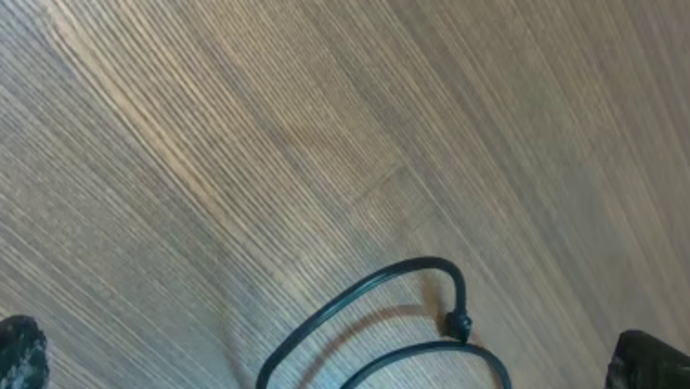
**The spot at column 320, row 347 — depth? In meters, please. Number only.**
0.330

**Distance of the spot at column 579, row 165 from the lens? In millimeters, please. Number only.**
390

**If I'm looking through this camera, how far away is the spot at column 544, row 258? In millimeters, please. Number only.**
394

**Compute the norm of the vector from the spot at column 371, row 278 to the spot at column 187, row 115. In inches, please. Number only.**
5.4

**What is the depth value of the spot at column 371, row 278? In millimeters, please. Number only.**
335

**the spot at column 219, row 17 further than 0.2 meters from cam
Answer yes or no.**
Yes

